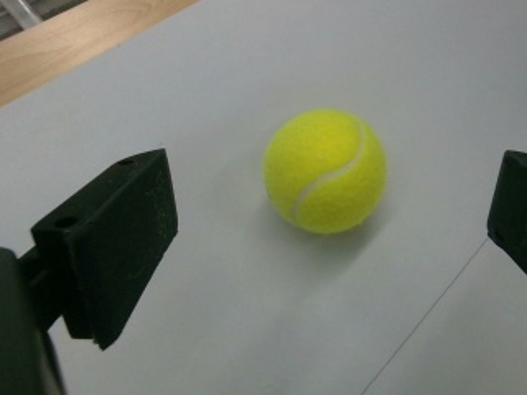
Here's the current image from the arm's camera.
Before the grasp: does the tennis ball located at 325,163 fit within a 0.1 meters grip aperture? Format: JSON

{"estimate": true}

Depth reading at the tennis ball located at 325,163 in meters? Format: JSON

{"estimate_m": 0.165}

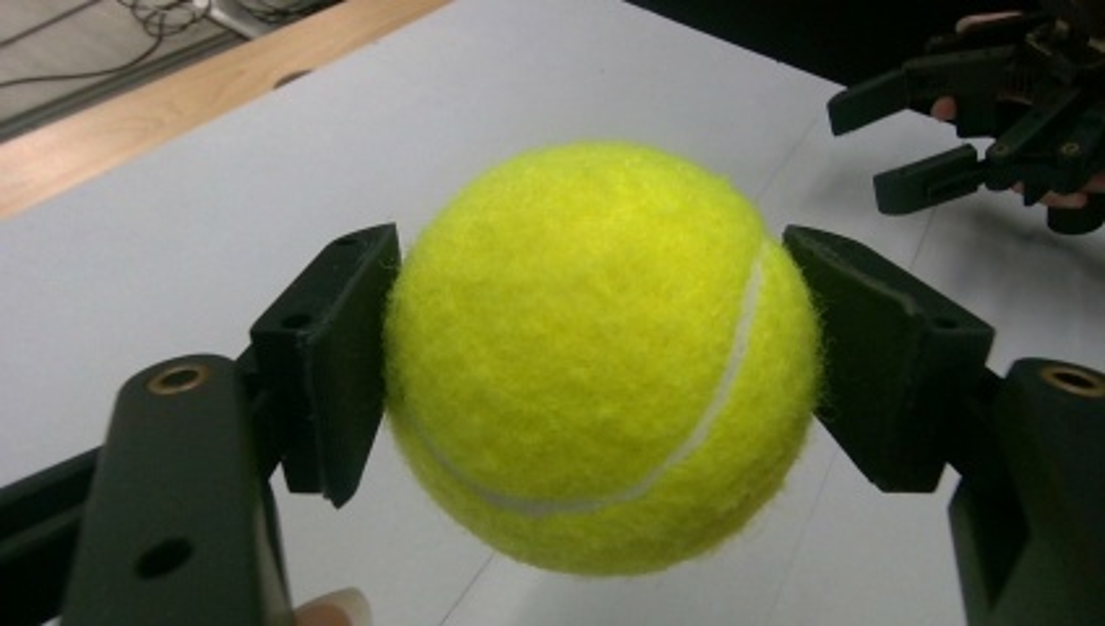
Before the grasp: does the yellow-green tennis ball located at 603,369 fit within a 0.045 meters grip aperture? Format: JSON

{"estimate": false}

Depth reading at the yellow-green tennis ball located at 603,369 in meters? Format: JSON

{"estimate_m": 0.074}

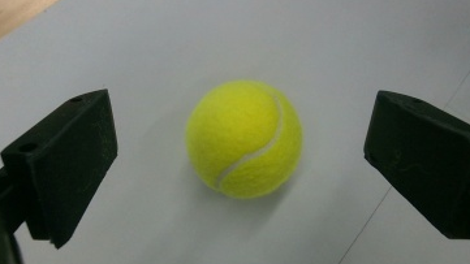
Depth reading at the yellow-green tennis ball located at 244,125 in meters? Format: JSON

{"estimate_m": 0.134}

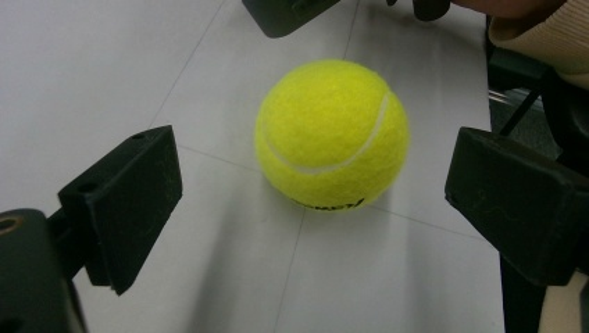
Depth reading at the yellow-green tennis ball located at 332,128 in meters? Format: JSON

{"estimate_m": 0.107}

